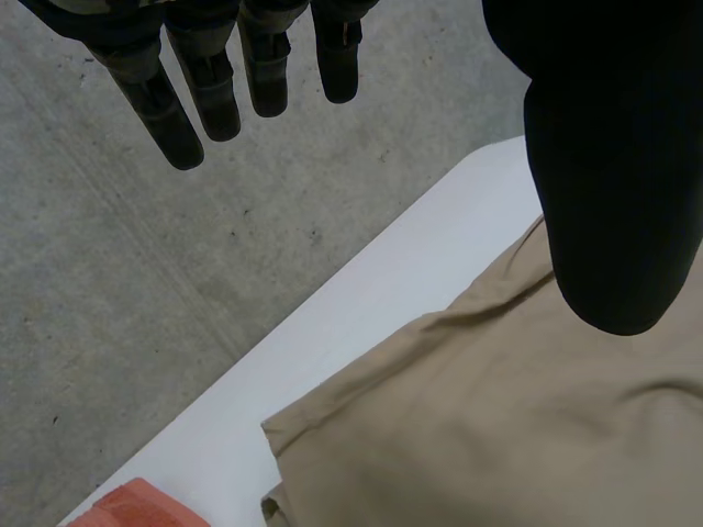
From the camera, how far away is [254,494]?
0.356 m

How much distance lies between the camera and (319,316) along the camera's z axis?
1.962ft

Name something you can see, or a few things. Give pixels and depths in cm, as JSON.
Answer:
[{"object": "orange cloth", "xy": [133, 506], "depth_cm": 37.8}]

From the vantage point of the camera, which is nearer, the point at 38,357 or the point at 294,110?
the point at 38,357

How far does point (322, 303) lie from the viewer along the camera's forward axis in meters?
0.634

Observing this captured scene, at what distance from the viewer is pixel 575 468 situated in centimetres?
23.1

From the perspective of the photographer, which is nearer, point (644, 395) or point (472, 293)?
point (644, 395)

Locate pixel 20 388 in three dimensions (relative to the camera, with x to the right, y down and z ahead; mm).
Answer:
(-373, 136, 479)

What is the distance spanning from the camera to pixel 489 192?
0.655 meters

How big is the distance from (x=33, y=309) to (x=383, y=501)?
1.477 ft

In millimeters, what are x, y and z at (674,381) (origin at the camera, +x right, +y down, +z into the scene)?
(186, 66, 246)

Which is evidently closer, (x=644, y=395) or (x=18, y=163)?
(x=644, y=395)

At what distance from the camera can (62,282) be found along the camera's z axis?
0.502 m

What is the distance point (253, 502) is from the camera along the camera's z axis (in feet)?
1.146

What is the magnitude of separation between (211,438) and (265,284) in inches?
9.52

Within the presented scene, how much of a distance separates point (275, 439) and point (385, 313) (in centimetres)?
19.3

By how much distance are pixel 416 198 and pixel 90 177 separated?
53.6cm

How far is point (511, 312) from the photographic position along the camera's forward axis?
37.1 cm
